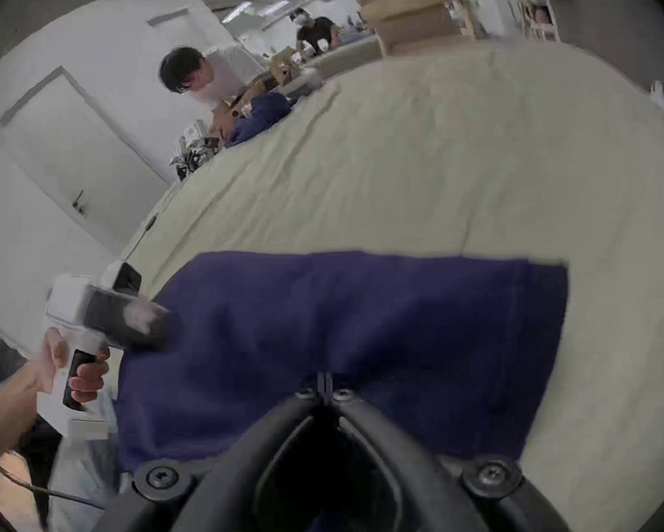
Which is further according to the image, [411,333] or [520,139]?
[520,139]

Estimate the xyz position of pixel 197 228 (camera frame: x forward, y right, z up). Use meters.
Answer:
(0.386, -0.242, 0.069)

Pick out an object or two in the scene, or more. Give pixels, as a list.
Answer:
- shirt [361, 320]

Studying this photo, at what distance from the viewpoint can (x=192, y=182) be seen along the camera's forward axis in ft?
2.34

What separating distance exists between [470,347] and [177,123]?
2.82 m

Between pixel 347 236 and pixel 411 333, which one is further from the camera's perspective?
pixel 347 236

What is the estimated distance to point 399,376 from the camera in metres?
0.11

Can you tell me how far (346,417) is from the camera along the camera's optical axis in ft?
0.25

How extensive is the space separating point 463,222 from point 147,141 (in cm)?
256.6

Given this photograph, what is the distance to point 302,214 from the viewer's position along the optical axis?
0.828 ft

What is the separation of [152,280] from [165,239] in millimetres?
144

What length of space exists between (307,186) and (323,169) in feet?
0.10

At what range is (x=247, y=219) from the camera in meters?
0.30

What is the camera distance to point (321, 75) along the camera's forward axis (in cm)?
68.9

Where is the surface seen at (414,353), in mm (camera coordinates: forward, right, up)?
(105, 40, -42)

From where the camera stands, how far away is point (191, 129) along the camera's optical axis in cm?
78.0

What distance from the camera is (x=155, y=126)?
1.63m

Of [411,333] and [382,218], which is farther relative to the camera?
[382,218]
